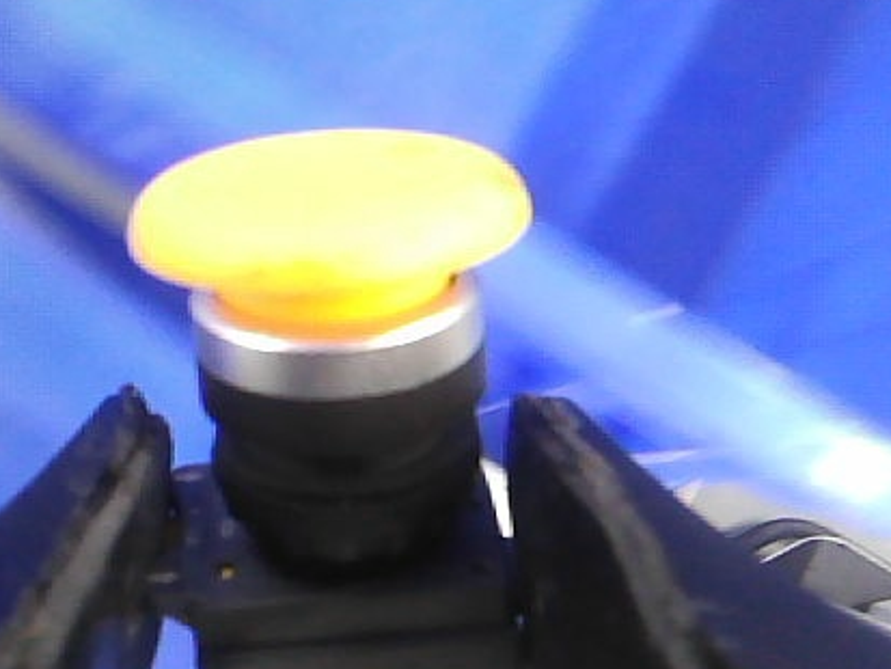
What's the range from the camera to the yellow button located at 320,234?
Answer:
I'd estimate 86mm.
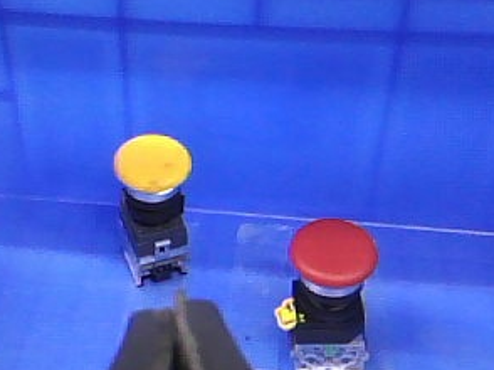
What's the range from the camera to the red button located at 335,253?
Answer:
I'd estimate 366mm.
